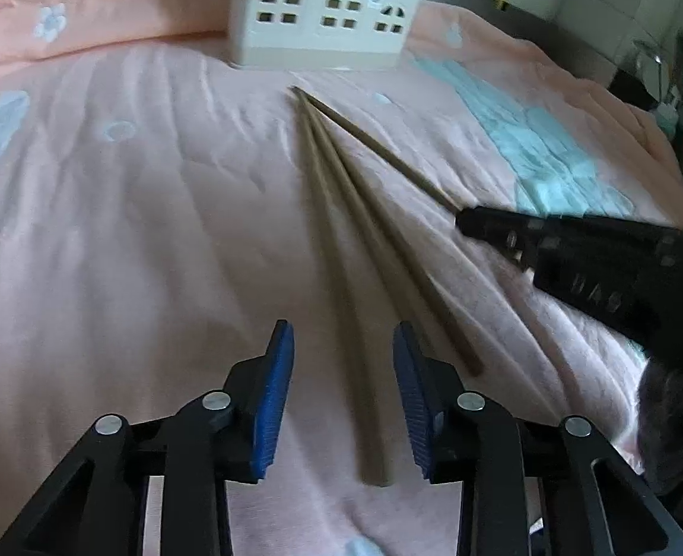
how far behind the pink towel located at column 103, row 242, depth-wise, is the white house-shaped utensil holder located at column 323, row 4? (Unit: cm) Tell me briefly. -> By about 11.2cm.
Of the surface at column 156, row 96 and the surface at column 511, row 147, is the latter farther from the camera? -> Yes.
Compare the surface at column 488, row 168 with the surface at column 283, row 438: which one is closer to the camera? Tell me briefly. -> The surface at column 283, row 438, by the look of it.
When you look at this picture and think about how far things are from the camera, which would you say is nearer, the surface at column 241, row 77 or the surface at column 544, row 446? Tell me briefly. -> The surface at column 544, row 446 is in front.
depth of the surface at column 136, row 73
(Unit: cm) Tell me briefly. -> Roughly 25.2cm.
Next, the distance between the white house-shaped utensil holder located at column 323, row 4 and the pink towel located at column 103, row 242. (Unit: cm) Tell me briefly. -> It comes to 27.6cm.
